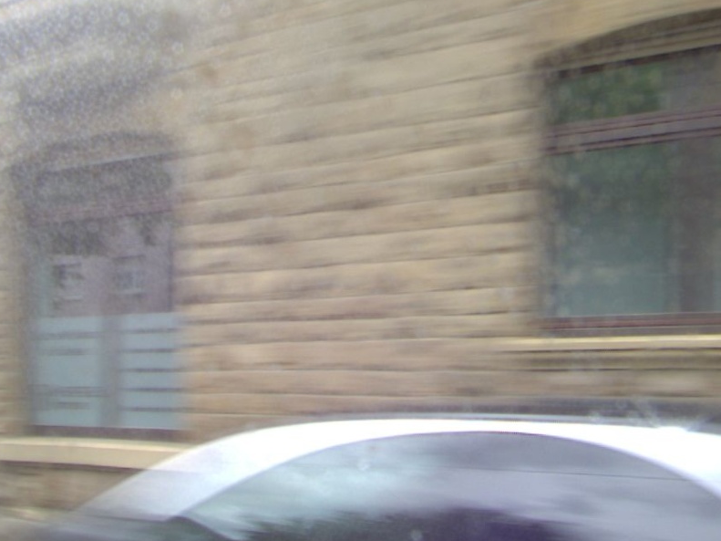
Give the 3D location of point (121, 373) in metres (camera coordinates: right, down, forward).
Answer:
(-2.24, 0.93, 8.28)

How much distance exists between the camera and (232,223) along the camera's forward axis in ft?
24.3

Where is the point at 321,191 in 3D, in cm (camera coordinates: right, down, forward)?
(-31, -59, 704)

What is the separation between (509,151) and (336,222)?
1422 mm

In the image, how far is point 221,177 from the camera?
296 inches

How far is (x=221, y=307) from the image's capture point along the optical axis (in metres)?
7.36

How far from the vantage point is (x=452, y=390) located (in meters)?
6.39

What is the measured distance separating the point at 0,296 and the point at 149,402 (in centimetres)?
190

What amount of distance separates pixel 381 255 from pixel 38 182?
4.11 metres

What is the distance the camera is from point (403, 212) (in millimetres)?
6699

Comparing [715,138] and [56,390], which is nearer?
[715,138]

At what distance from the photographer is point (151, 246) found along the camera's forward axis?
16054mm

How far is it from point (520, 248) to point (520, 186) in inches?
16.1

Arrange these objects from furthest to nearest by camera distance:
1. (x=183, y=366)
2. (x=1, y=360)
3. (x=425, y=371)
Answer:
(x=1, y=360), (x=183, y=366), (x=425, y=371)

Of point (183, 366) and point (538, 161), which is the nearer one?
point (538, 161)

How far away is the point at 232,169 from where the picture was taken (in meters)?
7.47

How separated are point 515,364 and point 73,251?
8023 millimetres

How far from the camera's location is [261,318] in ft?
23.6

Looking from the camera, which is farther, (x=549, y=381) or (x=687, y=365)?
(x=549, y=381)

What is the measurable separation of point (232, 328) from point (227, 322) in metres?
0.07

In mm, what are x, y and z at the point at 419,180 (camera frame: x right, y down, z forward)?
(429, -626, 6643)

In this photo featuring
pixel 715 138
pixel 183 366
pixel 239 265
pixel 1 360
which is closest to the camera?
pixel 715 138

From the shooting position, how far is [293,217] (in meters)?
7.13
